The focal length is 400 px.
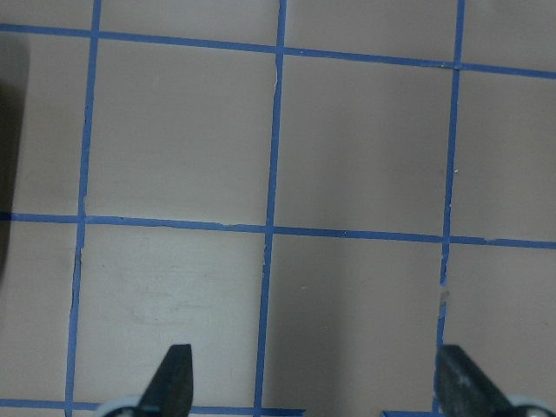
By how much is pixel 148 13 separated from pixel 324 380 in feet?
1.751

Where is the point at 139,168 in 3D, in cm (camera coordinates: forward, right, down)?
(52.1, -18.2, -5.4)

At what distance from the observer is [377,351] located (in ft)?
1.770

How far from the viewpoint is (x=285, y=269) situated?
533 millimetres

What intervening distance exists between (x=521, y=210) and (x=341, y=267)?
10.39 inches

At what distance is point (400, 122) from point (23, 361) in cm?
58.0

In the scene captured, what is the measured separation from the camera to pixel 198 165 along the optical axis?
1.727 feet

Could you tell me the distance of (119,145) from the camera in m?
0.519

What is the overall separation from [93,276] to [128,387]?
149 mm

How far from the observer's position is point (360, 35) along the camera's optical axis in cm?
54.4

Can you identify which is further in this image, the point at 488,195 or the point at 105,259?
the point at 488,195

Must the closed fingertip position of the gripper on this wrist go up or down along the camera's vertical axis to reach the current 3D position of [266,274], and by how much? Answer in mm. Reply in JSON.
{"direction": "down", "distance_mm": 27}

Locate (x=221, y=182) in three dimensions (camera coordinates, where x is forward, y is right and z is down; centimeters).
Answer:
(52.8, -7.8, -3.6)

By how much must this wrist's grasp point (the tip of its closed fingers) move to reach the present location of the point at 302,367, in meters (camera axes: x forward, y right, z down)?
(0.372, 0.017, 0.151)

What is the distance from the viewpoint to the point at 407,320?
543mm

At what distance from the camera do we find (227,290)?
1.728 feet

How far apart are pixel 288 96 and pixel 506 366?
1.554 feet

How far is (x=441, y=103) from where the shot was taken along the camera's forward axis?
55.1 cm

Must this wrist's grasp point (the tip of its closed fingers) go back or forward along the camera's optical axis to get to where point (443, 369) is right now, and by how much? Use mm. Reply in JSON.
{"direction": "back", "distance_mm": 21}

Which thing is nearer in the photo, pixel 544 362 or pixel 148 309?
pixel 148 309

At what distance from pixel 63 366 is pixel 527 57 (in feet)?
2.448

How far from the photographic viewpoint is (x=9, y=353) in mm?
506

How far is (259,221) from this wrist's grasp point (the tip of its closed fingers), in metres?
0.375

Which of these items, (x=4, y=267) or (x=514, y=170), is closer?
(x=4, y=267)

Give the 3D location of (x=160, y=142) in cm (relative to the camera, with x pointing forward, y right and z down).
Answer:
(52.3, -15.6, -8.7)
